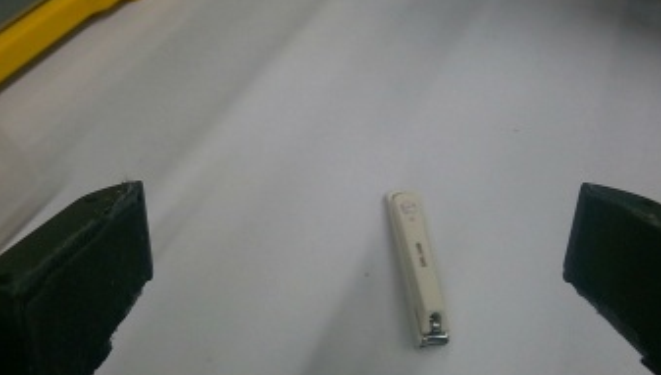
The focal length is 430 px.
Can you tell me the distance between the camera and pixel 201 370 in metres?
0.168

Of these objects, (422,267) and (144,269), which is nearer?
(144,269)

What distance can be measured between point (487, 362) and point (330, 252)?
0.257 feet

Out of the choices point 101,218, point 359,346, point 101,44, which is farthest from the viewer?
point 101,44

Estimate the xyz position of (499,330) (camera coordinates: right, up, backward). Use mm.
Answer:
(71, -60, -184)

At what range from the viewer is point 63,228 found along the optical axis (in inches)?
2.64

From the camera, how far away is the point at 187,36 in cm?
26.3

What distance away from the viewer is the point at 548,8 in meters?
0.295

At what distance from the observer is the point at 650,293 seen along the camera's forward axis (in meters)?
0.074

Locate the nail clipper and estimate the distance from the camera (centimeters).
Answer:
[414,267], 18.0 centimeters

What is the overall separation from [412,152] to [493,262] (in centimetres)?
6.8

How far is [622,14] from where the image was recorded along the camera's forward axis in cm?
29.5

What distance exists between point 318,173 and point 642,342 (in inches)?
6.16

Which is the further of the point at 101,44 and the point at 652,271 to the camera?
the point at 101,44

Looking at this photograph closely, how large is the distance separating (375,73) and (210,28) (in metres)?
0.110

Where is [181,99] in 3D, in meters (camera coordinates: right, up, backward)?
(-0.084, 0.050, -0.236)

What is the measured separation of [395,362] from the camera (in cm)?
17.5

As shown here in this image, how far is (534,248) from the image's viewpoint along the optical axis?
8.00 inches
